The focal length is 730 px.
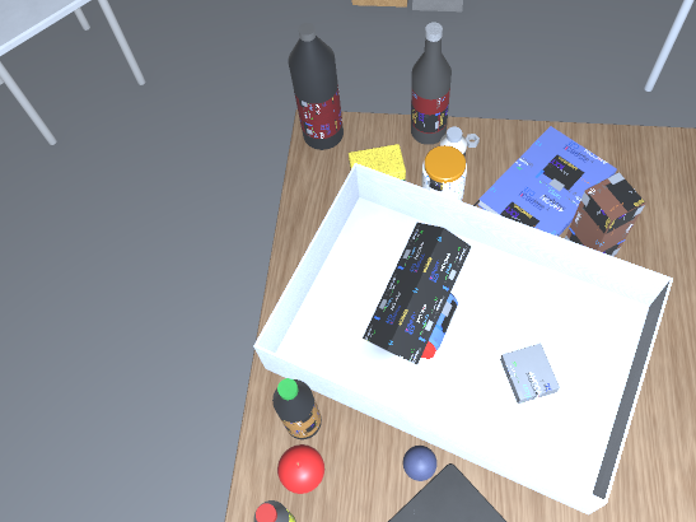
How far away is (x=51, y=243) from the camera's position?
2373 mm

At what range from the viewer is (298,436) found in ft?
4.09

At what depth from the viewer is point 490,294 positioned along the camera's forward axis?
53.70 inches

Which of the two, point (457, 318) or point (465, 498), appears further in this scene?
point (457, 318)

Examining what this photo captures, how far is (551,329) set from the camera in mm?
1326

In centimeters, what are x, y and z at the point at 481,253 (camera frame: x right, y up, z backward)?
(25.9, 1.4, -140.3)

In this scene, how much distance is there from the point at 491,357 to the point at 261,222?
121.5 cm

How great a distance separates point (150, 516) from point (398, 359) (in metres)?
1.03

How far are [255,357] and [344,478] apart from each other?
0.27 meters

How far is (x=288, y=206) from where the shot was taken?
148.1 cm

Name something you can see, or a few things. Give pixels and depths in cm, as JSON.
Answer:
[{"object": "bottle", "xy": [316, 89], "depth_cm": 136.2}, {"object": "box", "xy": [529, 373], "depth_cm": 126.2}, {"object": "ball", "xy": [420, 462], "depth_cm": 118.6}]

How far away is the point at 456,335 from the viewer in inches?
52.49

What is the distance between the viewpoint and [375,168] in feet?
4.80

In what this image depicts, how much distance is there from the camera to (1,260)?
7.737 feet

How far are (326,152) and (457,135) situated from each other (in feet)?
0.96

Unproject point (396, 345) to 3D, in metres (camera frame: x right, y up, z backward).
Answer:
(0.078, -0.136, -1.170)
